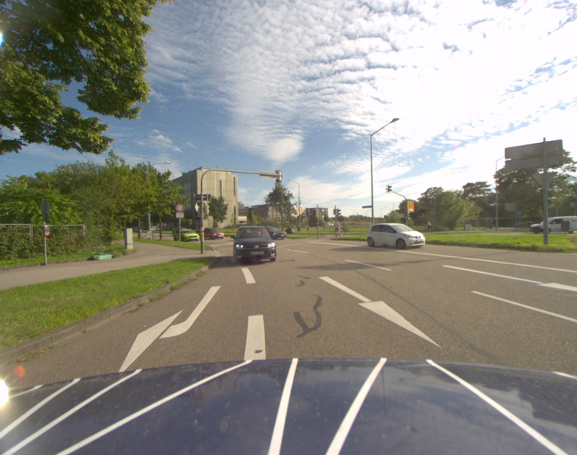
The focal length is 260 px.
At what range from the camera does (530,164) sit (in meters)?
11.8

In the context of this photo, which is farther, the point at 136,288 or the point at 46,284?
the point at 46,284

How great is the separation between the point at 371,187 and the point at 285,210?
3102cm

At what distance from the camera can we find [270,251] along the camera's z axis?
11024mm

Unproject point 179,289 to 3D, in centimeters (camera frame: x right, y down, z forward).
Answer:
(-303, 173, 739)

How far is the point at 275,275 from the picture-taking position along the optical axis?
902 cm

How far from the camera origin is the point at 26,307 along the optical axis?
19.3 ft

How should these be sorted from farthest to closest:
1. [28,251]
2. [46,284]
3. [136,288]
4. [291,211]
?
[291,211] → [28,251] → [46,284] → [136,288]

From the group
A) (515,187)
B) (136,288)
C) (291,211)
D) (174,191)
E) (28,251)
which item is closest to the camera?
(136,288)

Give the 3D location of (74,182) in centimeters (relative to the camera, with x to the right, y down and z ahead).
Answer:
(-1780, -377, 2234)

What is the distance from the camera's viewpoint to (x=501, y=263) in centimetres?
921

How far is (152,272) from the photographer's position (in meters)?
9.83

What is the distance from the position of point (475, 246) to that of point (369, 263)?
7.34 metres

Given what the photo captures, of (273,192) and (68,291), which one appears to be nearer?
(68,291)

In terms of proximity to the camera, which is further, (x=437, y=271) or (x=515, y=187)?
(x=515, y=187)

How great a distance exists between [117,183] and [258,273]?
20408 millimetres

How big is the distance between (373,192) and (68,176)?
2995 cm

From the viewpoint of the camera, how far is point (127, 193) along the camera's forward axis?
933 inches

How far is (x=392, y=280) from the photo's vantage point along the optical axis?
7.47 m

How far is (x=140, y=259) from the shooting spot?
558 inches

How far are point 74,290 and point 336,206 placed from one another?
968 inches

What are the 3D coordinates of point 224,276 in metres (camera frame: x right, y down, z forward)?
(-2.22, 1.73, 9.27)

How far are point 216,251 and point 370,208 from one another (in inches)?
562
